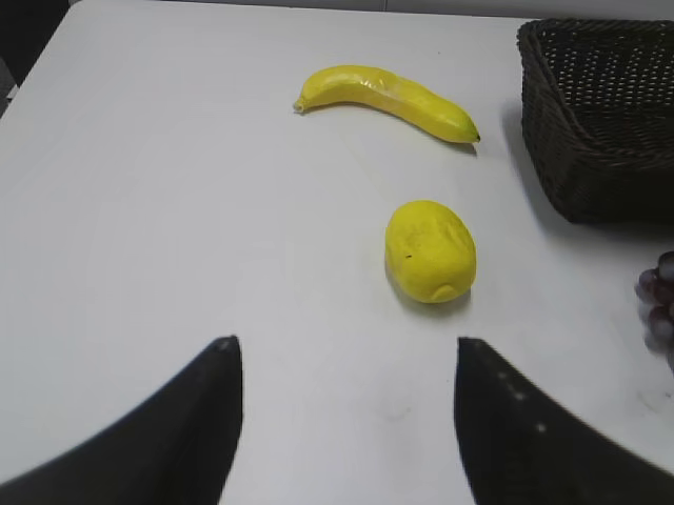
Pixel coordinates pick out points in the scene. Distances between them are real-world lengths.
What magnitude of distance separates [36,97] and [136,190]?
0.626ft

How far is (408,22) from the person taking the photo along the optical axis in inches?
25.99

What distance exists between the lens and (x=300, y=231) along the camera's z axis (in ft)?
1.44

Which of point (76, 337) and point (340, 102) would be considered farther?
point (340, 102)

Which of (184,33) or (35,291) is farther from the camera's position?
(184,33)

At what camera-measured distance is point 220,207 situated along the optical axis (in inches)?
17.85

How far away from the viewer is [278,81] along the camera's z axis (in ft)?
1.89

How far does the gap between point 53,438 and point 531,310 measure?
1.113 ft

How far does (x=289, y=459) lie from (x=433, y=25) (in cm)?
54.6

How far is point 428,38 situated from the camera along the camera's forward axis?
0.64 metres

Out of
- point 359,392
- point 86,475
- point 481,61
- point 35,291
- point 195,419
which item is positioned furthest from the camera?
point 481,61

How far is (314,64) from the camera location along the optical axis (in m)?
0.60

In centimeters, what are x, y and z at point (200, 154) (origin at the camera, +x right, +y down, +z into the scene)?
(-13.4, -8.0, 49.6)

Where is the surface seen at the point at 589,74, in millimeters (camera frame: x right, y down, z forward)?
(248, -163, 519)

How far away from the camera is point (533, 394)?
9.2cm

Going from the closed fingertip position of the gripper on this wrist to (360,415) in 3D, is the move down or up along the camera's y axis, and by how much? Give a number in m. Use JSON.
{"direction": "down", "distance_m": 0.084}

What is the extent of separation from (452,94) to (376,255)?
9.52 inches

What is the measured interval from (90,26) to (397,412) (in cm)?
58.6

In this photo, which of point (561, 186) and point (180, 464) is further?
point (561, 186)

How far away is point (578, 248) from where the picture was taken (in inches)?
17.10

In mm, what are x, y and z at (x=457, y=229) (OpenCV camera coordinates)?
(83, -6, 364)

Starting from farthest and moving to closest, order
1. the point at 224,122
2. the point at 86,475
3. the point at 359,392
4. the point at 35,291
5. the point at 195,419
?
1. the point at 224,122
2. the point at 35,291
3. the point at 359,392
4. the point at 195,419
5. the point at 86,475

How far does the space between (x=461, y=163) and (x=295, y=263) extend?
0.20m

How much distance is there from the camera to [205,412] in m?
0.09

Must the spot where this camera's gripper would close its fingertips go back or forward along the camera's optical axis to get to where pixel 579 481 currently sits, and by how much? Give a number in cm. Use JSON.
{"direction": "back", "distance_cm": 5.3}

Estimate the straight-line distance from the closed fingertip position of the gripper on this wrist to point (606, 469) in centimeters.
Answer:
6.1

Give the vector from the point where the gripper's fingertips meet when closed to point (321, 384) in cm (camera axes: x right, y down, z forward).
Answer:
(-1.5, 6.8, 23.3)
